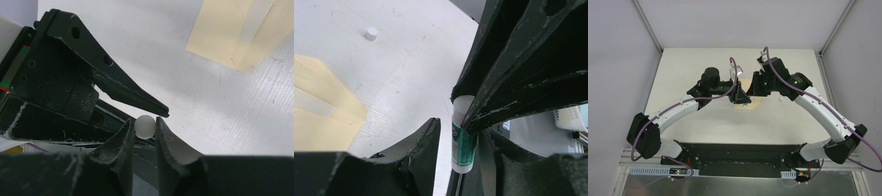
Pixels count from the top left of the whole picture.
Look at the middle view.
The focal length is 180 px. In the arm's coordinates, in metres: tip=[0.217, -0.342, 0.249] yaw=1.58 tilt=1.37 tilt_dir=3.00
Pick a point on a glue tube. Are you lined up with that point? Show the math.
Glue tube: at (463, 141)
Spot straight below the gripper: (457, 122)
Offset right in the image: about -0.005 m, after correcting for the viewing angle (in raw pixels, the point is right of the landing spot)
Offset up in the image: about -0.020 m
Image right, in the arm's axes = (cos(yaw), sin(yaw)) = (cos(1.58), sin(1.58)) = (-0.009, 1.000)
Image up, in the arm's axes = (-sin(yaw), cos(yaw)) = (-1.000, -0.009)
Move = offset right * image right + offset up * image up = -0.005 * (-0.009, 1.000) + (-0.020) * (-1.000, -0.009) = (0.020, -0.005) m
New position = tip + move = (0.217, -0.342) + (0.020, -0.005) = (0.237, -0.347) m
Length of the move = sqrt(0.020^2 + (-0.005)^2) = 0.021 m
Lined up (within 0.02 m)? 0.021 >= 0.02, so no
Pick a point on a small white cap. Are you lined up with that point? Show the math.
Small white cap: at (371, 34)
Spot straight below the gripper: (457, 122)
Offset right in the image: about -0.069 m
Offset up in the image: about 0.229 m
Image right, in the arm's axes = (cos(yaw), sin(yaw)) = (cos(1.58), sin(1.58)) = (-0.009, 1.000)
Image up, in the arm's axes = (-sin(yaw), cos(yaw)) = (-1.000, -0.009)
Move = offset right * image right + offset up * image up = -0.069 * (-0.009, 1.000) + 0.229 * (-1.000, -0.009) = (-0.228, -0.071) m
New position = tip + move = (0.217, -0.342) + (-0.228, -0.071) = (-0.011, -0.413) m
Length of the move = sqrt((-0.228)^2 + (-0.071)^2) = 0.239 m
Lined up (within 0.02 m)? 0.239 >= 0.02, so no
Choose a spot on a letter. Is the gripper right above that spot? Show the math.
Letter: at (304, 101)
Spot straight below the gripper: (457, 122)
Offset right in the image: about -0.130 m
Offset up in the image: about 0.067 m
Image right, in the arm's axes = (cos(yaw), sin(yaw)) = (cos(1.58), sin(1.58)) = (-0.009, 1.000)
Image up, in the arm's axes = (-sin(yaw), cos(yaw)) = (-1.000, -0.009)
Move = offset right * image right + offset up * image up = -0.130 * (-0.009, 1.000) + 0.067 * (-1.000, -0.009) = (-0.066, -0.131) m
New position = tip + move = (0.217, -0.342) + (-0.066, -0.131) = (0.151, -0.473) m
Length of the move = sqrt((-0.066)^2 + (-0.131)^2) = 0.147 m
Lined up (within 0.02 m)? 0.147 >= 0.02, so no
